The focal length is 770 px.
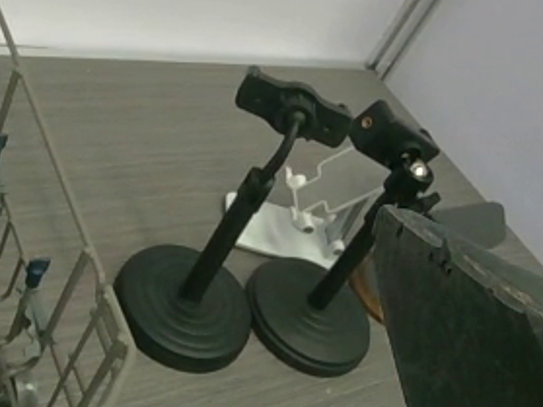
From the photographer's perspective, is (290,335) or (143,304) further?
(290,335)

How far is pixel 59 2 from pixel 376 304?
426 millimetres

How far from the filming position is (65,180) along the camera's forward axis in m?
0.415

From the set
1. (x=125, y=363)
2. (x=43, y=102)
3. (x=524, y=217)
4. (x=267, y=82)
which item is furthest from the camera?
(x=524, y=217)

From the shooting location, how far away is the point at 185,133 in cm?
76.4

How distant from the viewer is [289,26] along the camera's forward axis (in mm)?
956

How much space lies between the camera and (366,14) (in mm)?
1015

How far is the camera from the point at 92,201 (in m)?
0.639

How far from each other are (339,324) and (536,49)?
1.535ft

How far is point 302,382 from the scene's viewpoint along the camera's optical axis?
61.1 cm

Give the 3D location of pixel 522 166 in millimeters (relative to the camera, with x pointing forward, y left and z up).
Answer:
(953, -295, 46)

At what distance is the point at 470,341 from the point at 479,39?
36.53 inches

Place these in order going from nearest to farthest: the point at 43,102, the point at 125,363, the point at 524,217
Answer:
the point at 125,363 < the point at 43,102 < the point at 524,217

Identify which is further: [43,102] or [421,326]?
[43,102]

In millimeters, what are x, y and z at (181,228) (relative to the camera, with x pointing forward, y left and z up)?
(666, 79, -22)

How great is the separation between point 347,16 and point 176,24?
0.838 ft

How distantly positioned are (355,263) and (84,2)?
0.392 meters

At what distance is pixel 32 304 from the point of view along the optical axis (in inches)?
17.40

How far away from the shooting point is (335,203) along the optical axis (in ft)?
2.183

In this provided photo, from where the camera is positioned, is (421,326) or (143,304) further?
(143,304)

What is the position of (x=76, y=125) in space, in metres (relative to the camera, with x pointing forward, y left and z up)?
(0.698, 0.182, 0.072)

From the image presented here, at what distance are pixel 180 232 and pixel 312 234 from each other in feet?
0.445

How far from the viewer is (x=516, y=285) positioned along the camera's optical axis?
107 mm
